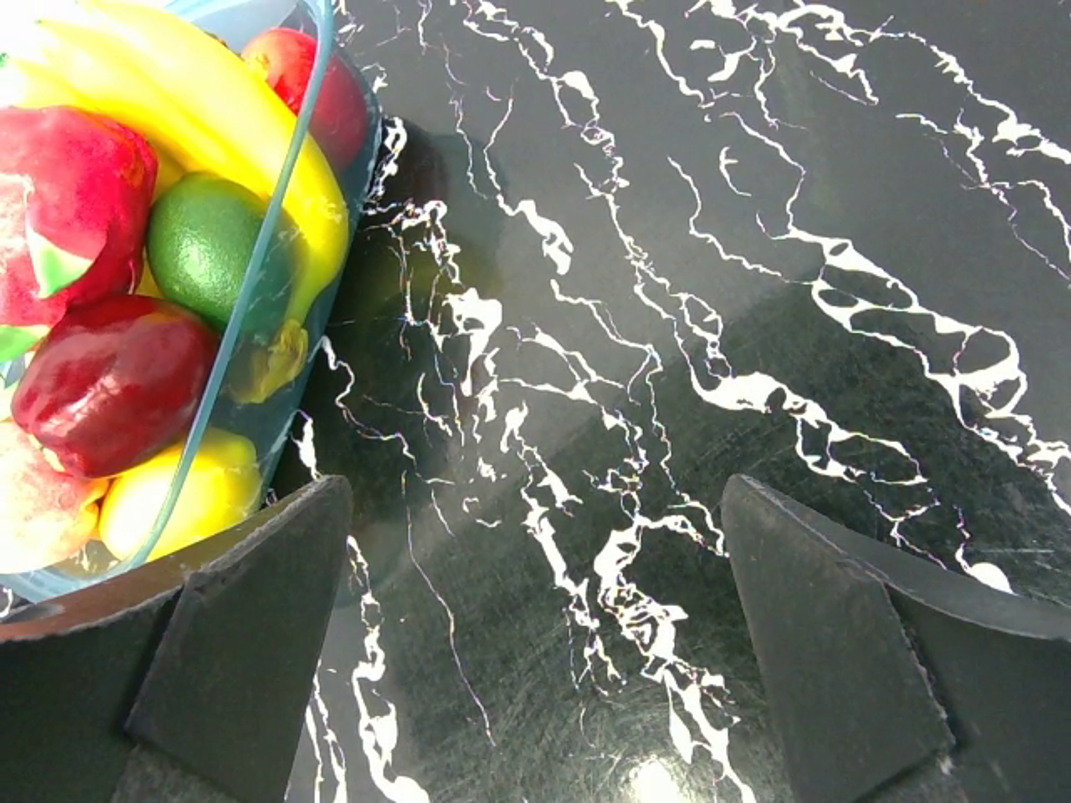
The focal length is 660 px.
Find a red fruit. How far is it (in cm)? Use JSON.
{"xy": [109, 392], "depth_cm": 27.5}
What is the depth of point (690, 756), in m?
0.228
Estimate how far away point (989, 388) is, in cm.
21.0
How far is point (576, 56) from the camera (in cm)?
33.9
